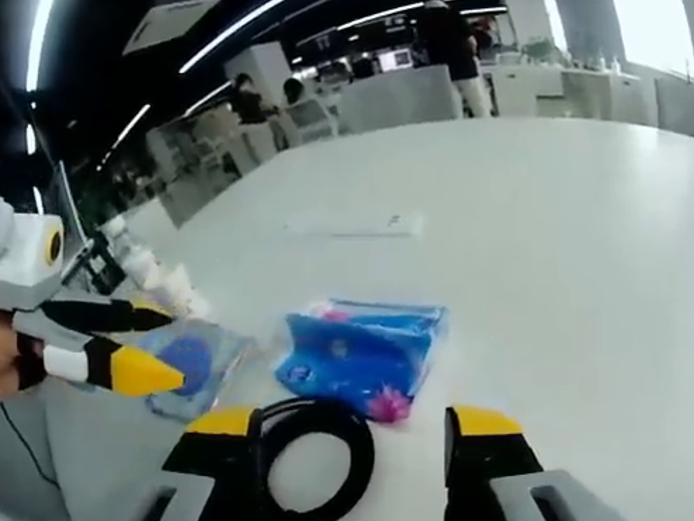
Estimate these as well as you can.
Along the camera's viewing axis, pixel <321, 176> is 69.2 centimeters out.
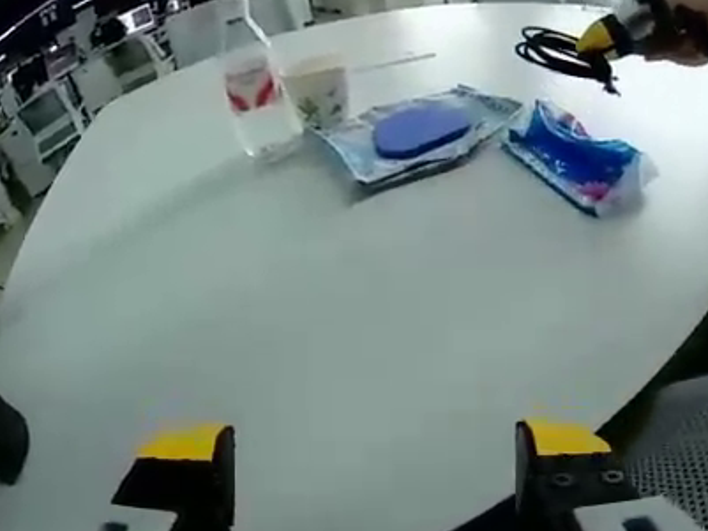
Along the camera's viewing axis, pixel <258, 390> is 19.9 centimeters out.
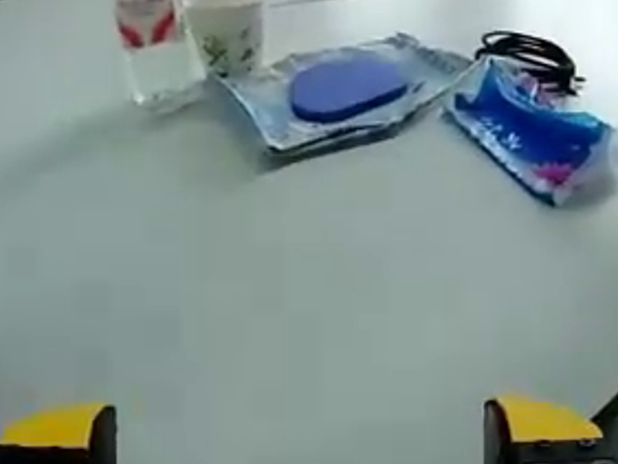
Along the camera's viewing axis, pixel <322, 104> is 34.8 centimeters out.
